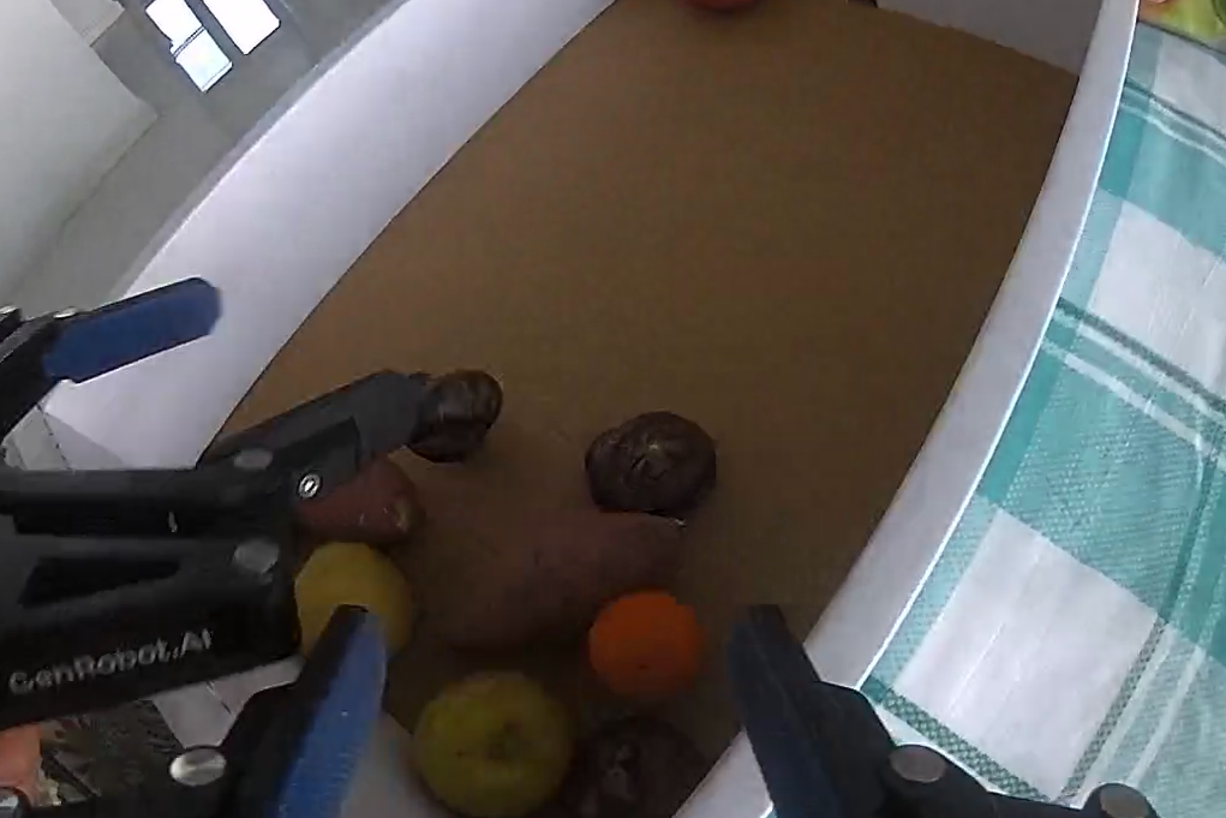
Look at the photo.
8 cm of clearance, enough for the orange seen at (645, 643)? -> Yes
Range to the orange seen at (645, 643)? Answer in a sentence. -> From the viewpoint of this photo, the orange seen at (645, 643) is 21.8 cm away.
